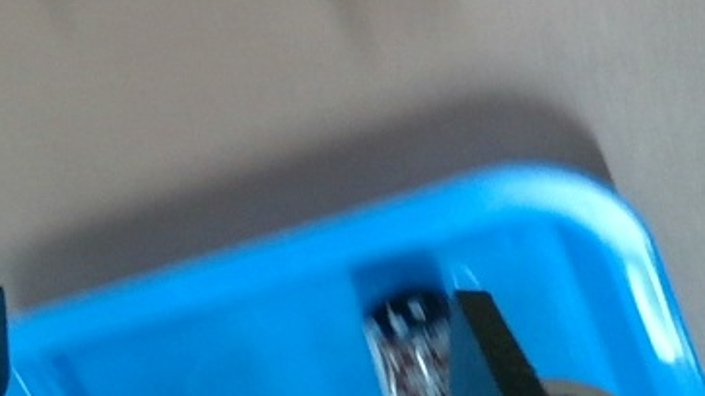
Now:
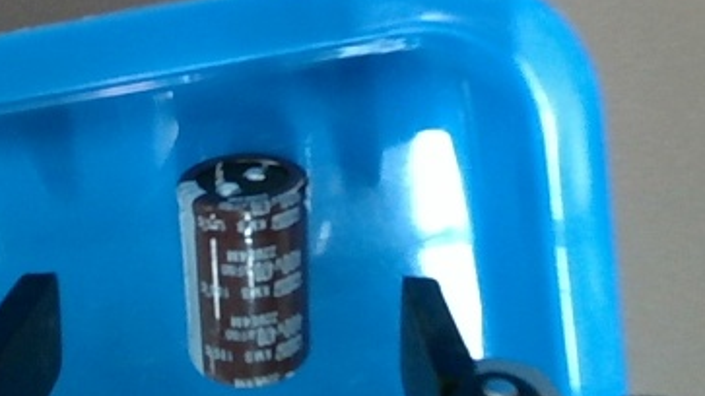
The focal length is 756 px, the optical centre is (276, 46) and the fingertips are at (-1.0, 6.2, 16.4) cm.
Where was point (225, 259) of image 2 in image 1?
[405, 374]
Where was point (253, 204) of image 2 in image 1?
[416, 334]
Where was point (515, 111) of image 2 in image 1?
[595, 254]
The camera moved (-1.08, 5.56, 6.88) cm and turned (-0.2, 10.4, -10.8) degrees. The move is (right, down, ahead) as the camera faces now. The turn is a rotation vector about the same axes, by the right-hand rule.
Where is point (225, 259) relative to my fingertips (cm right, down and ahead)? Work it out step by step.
Match in image 1: (405, 374)
Lens distortion: small
Without the rotation = (405, 374) rotated by (0.2, -10.4, 10.8) degrees = (205, 374)
Disparity in y = 374 - 259 = 115 px
Pixels from centre = 374 - 46 = 328 px
Depth = (focal length * move down - pixels from centre * move ahead) / disparity = (756 * 5.56 - 328 * 6.88) / 115 = (4203.36 - 2256.64) / 115 = 1946.72 / 115 = 16.9 cm
Right of the camera = (x - centre x) * depth / focal length = (225 - 276) * 16.9 / 756 = -1.1 cm
Down from the camera = (y - centre y) * depth / focal length = (259 - 46) * 16.9 / 756 = 4.8 cm
Offset = (right, down, depth) - fingertips = (-1.1, 4.8, 16.9) - (-1.0, 6.2, 16.4) = (-0.1, -1.4, 0.5) cm
If I closed now, would that point be between the fingertips? maybe
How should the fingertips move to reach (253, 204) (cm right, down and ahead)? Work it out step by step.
Match in image 1: (416, 334)
Lens distortion: small
Without the rotation = (416, 334) rotated by (0.2, -10.4, 10.8) degrees = (223, 336)
Disparity in y = 336 - 204 = 132 px
Pixels from centre = 336 - 46 = 290 px
Depth = (focal length * move down - pixels from centre * move ahead) / disparity = (756 * 5.56 - 290 * 6.88) / 132 = (4203.36 - 1995.2) / 132 = 2208.16 / 132 = 16.7 cm
Right of the camera = (x - centre x) * depth / focal length = (253 - 276) * 16.7 / 756 = -0.5 cm
Down from the camera = (y - centre y) * depth / focal length = (204 - 46) * 16.7 / 756 = 3.5 cm
Offset = (right, down, depth) - fingertips = (-0.5, 3.5, 16.7) - (-1.0, 6.2, 16.4) = (0.5, -2.7, 0.3) cm
If I closed now, would that point be between the fingertips? no
